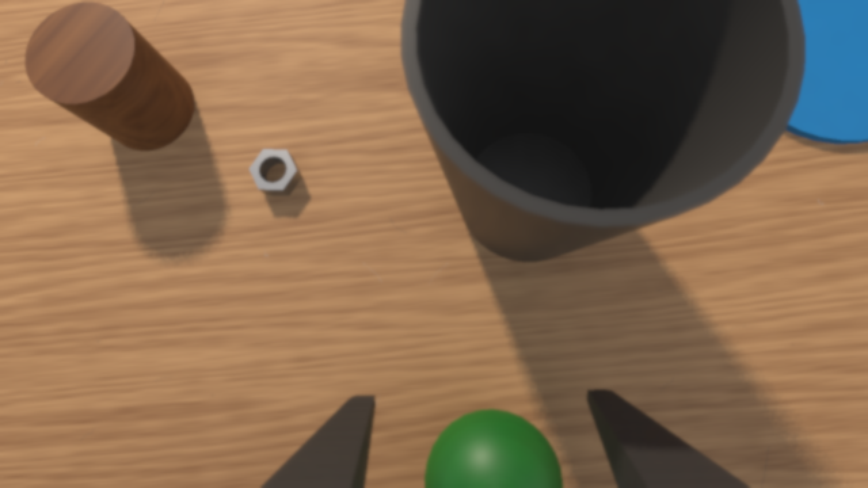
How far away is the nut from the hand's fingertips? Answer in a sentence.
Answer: The gap between the jaw tips and the nut is about 12.2 cm.
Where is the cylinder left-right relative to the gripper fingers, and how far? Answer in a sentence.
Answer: The lateral move that lines the hand up with the cylinder is 12.1 cm left.
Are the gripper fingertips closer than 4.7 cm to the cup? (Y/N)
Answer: N.
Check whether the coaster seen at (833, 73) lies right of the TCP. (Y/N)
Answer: Y.
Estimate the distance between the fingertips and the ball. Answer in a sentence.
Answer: The ball lies roughly 1.7 cm from the fingertips.
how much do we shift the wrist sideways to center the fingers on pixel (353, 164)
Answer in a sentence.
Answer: Centering the tool tip on pixel (353, 164) calls for a sideways translation of 4.5 cm left.
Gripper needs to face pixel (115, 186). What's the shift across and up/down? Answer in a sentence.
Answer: The in-plane displacement between the gripper axis and pixel (115, 186) amounts to 14.1 cm left and 4.3 cm up.
